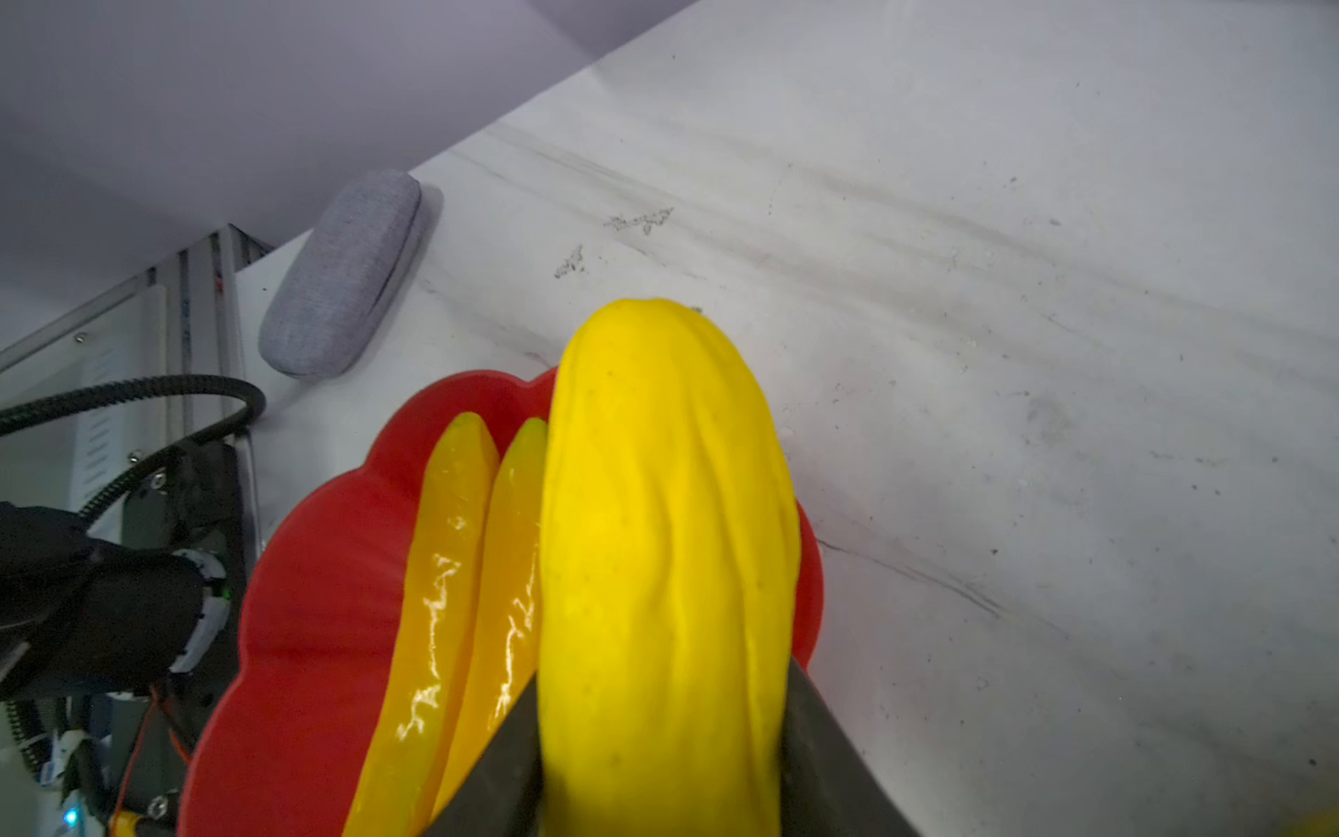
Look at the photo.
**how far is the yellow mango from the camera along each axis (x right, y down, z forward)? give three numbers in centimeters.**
(0.0, 2.0, 7.3)

